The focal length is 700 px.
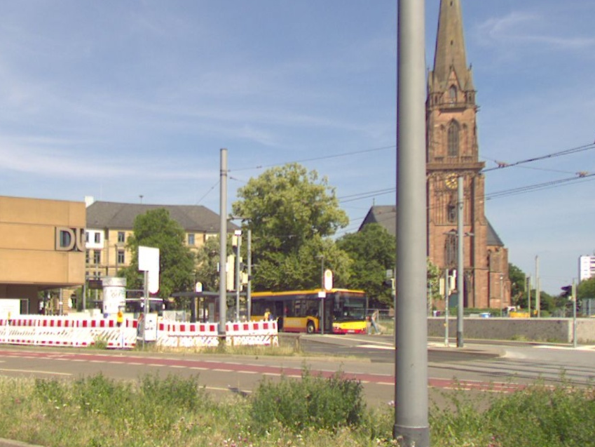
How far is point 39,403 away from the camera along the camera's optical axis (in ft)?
28.5

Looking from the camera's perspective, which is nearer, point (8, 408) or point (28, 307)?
point (8, 408)

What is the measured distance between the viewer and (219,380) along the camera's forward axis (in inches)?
588

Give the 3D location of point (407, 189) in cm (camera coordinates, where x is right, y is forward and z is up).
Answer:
(95, 650, 28)

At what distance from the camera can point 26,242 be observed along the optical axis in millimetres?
37582

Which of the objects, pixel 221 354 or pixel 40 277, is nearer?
pixel 221 354

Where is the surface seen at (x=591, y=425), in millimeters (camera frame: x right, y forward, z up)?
(2545, 6449, -1733)

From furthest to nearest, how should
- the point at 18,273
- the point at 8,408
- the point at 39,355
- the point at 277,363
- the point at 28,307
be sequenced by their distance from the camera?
1. the point at 28,307
2. the point at 18,273
3. the point at 39,355
4. the point at 277,363
5. the point at 8,408

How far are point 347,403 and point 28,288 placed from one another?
37744 millimetres

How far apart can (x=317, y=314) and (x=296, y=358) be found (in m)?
23.4

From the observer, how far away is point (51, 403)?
913 cm

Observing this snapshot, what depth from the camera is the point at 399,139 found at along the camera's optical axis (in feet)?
21.8

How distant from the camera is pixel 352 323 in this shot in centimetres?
4368

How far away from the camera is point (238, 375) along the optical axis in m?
16.1

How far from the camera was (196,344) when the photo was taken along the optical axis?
27.6m

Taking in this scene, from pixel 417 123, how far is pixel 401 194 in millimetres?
620

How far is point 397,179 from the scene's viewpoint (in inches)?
258

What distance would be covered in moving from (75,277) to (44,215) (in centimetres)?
383

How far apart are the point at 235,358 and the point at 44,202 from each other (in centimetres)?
2222

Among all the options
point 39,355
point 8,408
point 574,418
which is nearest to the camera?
point 574,418

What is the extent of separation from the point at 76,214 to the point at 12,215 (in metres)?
3.57

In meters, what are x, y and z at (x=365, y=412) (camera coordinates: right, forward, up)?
(0.74, 7.70, -2.01)

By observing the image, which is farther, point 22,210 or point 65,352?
point 22,210
